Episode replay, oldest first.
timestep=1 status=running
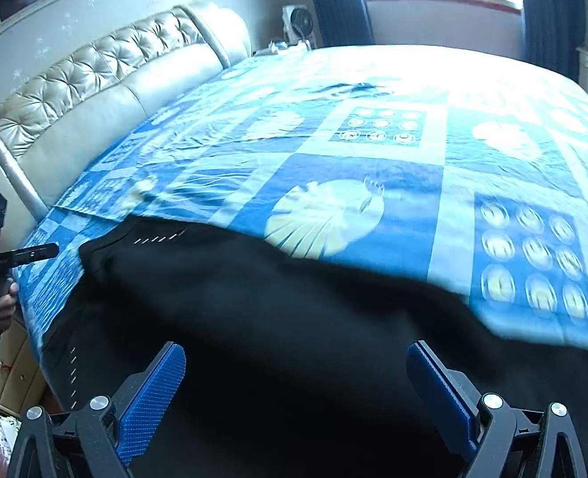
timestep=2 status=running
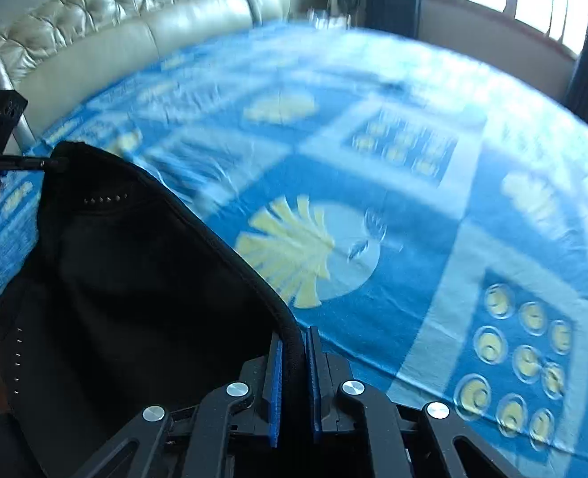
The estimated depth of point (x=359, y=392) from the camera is 7 centimeters.
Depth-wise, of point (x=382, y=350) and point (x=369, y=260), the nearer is point (x=382, y=350).
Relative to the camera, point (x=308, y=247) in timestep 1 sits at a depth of 27 centimeters.
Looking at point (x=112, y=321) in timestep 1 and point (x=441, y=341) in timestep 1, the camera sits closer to point (x=441, y=341) in timestep 1.
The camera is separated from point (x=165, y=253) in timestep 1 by 27 centimeters.
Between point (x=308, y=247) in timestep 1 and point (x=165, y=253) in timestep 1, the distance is 15 centimeters.
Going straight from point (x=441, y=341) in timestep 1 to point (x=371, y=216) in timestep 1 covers 15 centimeters.
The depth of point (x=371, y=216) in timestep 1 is 28 centimeters.
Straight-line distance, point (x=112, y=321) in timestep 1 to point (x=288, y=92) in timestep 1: 69 centimeters.
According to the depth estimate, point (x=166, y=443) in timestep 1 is 15 centimeters from the camera.
